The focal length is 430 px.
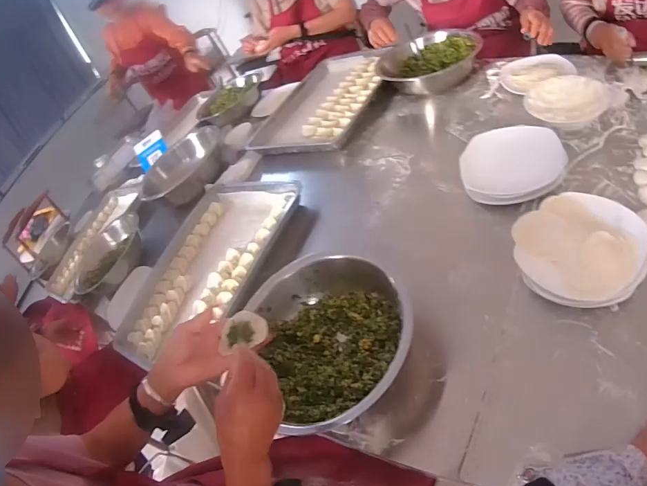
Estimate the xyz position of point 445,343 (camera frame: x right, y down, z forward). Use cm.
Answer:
(16.1, 13.7, 54.6)

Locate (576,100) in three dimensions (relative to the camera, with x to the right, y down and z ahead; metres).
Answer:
(0.470, -0.279, 0.671)

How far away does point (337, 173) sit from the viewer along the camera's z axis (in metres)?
0.947

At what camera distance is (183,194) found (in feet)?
3.836

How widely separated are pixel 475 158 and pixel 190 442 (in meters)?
0.788

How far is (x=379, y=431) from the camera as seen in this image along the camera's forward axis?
521 mm

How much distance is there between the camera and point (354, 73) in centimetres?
115.0

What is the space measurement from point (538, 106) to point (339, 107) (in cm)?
51.9

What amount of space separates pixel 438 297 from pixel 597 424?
28.8 cm

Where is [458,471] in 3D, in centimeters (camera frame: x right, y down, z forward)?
(14.6, 27.2, 43.1)

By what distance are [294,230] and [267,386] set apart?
475 mm

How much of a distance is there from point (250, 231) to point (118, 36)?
4.495 feet

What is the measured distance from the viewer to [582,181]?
0.586 m

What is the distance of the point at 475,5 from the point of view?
94.4 cm

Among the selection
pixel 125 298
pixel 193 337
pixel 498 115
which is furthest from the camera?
pixel 125 298

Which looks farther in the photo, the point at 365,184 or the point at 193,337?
the point at 365,184

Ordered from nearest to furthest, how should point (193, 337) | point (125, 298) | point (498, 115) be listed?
point (193, 337), point (498, 115), point (125, 298)

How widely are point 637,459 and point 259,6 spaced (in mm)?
1733

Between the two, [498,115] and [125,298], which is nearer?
[498,115]

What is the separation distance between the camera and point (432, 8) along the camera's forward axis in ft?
3.244

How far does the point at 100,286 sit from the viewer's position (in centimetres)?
102.1

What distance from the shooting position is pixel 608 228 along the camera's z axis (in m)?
0.469

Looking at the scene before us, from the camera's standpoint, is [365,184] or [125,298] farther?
[125,298]
